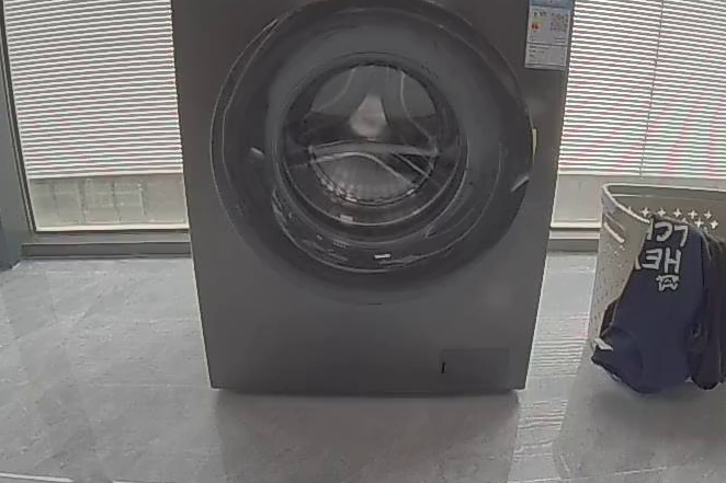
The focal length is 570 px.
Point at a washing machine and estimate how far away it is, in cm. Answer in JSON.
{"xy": [365, 55], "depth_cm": 80.1}
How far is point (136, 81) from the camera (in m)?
1.528
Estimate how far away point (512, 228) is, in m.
0.916
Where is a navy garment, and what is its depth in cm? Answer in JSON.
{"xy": [650, 335], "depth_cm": 96.5}
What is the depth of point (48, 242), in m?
1.646
